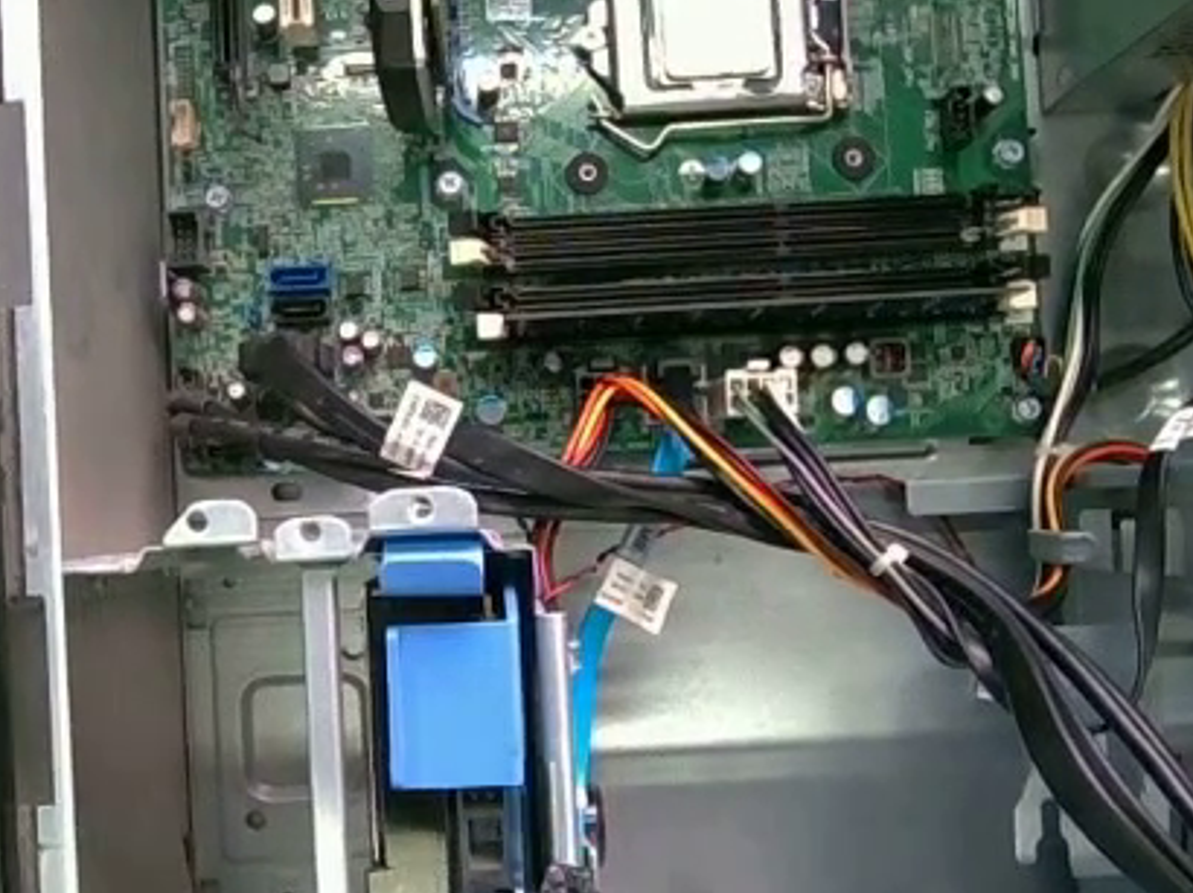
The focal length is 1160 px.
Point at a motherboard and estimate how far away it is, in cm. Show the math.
Pixel: (568, 82)
Endpoints: (167, 116), (1028, 116)
Size in pixels = 1028 - 167 = 861 px
True size ≈ 24.3 cm
Depth = focal length * true size / size in pixels = 1160 * 24.3 / 861 = 32.7 cm
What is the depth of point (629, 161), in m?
0.324
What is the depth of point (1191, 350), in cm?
32.5
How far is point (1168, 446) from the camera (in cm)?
25.6
